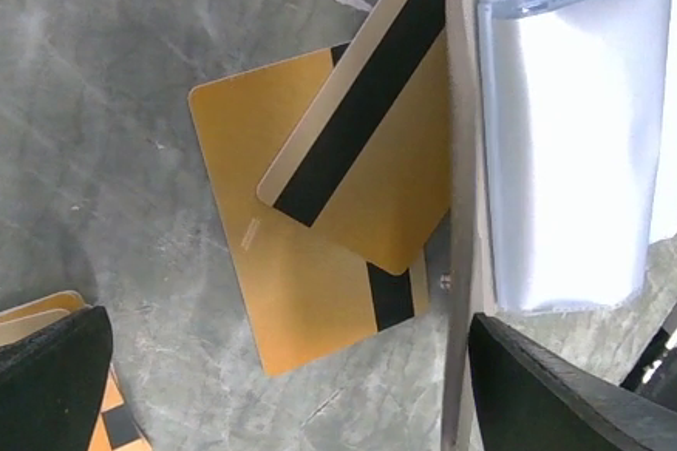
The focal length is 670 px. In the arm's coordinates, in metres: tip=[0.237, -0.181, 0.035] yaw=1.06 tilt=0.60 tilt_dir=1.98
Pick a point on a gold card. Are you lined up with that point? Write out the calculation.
Gold card: at (323, 298)
Where the gripper would land, going straight down: (250, 274)
Gap right in the image ~ 0.022 m
Gap up in the image ~ -0.012 m
Image right, in the arm's axes = (cos(yaw), sin(yaw)) = (cos(1.06), sin(1.06)) = (0.489, 0.872)
Image up, in the arm's axes = (-sin(yaw), cos(yaw)) = (-0.872, 0.489)
Move = gap right * image right + gap up * image up = 0.022 * (0.489, 0.872) + (-0.012) * (-0.872, 0.489) = (0.021, 0.013) m
Target = tip + move = (0.237, -0.181) + (0.021, 0.013) = (0.258, -0.168) m
Length of the move = sqrt(0.021**2 + 0.013**2) = 0.025 m
Lined up (within 0.02 m)? 0.025 >= 0.02, so no
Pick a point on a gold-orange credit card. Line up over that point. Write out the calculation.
Gold-orange credit card: at (356, 183)
Where the gripper would land, going straight down: (250, 274)
Gap right in the image ~ 0.029 m
Gap up in the image ~ 0.022 m
Image right, in the arm's axes = (cos(yaw), sin(yaw)) = (cos(1.06), sin(1.06)) = (0.489, 0.872)
Image up, in the arm's axes = (-sin(yaw), cos(yaw)) = (-0.872, 0.489)
Move = gap right * image right + gap up * image up = 0.029 * (0.489, 0.872) + 0.022 * (-0.872, 0.489) = (-0.005, 0.036) m
Target = tip + move = (0.237, -0.181) + (-0.005, 0.036) = (0.232, -0.145) m
Length of the move = sqrt((-0.005)**2 + 0.036**2) = 0.036 m
Lined up already (within 0.02 m)? 0.036 >= 0.02, so no
